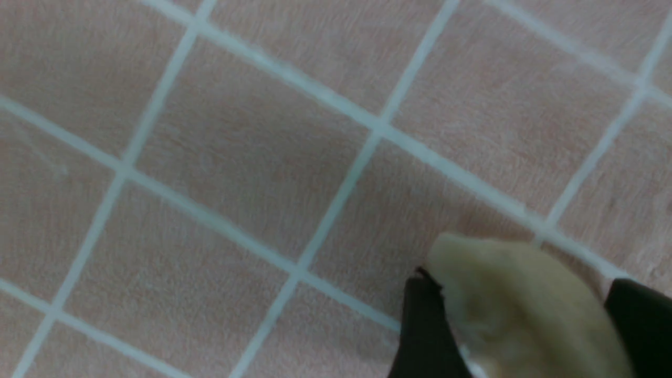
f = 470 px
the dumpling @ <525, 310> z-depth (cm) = 10.2
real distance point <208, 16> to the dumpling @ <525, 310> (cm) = 10.1
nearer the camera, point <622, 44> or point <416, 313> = point <416, 313>
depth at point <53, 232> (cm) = 12.3
